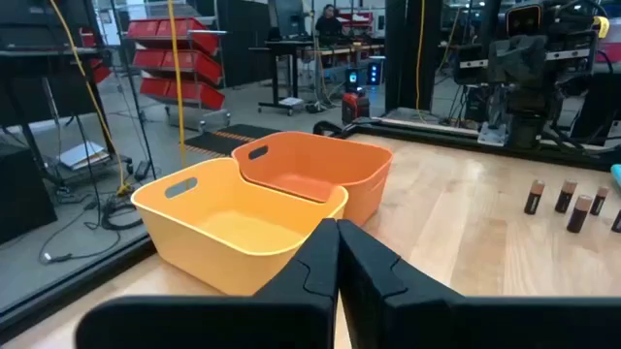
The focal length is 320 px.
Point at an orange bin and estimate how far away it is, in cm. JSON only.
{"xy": [229, 227], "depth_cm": 40.1}
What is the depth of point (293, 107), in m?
4.528
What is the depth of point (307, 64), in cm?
480.6
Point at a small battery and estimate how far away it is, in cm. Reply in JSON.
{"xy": [538, 187], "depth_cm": 42.6}
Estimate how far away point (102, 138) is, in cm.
292.1
